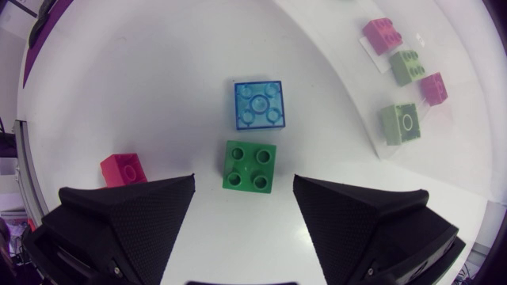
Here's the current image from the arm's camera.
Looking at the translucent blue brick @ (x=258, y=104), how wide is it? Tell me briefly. roughly 3.1cm
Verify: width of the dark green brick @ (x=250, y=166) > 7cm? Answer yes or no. No
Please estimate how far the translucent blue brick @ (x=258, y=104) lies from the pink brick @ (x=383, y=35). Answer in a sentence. That's roughly 13.8cm.
